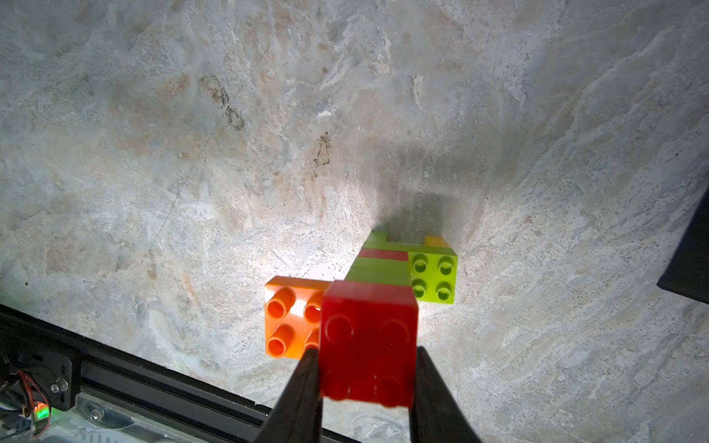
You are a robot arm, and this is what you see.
How much more depth does pixel x=198, y=371 have than pixel x=495, y=189 in metres? Answer in a sentence. I'd say 0.059 m.
From the camera, how far is pixel x=531, y=50 in metres? Tell me briefly. 0.195 m from the camera.
depth from camera for pixel x=349, y=59
Use metres. Tell me briefly. 0.209 m.
